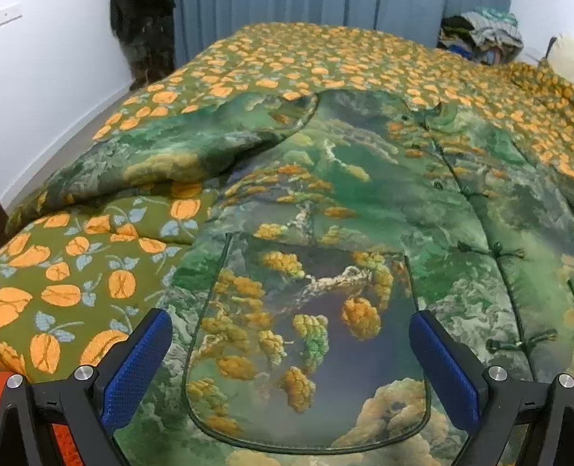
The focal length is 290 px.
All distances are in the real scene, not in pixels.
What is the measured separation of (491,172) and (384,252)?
239 millimetres

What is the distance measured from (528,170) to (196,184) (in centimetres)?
49.3

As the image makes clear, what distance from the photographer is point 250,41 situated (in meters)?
0.880

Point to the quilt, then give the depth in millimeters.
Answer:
(60, 276), 204 millimeters

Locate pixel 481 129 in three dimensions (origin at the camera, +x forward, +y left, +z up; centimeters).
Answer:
(40.9, -35.7, 19.0)

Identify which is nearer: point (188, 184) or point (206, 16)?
point (188, 184)

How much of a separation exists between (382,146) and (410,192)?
0.096 meters

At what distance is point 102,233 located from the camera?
256 mm

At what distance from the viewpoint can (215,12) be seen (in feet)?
5.978

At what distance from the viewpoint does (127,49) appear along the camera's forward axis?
1.762m

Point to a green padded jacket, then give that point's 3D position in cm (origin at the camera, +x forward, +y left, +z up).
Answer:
[384,211], at (25.7, -9.2, 2.0)

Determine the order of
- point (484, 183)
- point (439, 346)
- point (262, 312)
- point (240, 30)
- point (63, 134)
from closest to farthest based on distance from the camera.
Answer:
point (439, 346)
point (262, 312)
point (484, 183)
point (240, 30)
point (63, 134)

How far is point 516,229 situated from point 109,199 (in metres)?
0.467

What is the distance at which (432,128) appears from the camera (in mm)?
406

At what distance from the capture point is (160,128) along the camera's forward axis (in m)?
0.369

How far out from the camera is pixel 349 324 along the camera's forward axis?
183 millimetres

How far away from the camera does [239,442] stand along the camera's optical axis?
0.129 meters

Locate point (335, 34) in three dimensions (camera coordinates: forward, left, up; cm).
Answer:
(115.1, -23.7, 98.8)

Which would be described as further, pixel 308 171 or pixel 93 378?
pixel 308 171
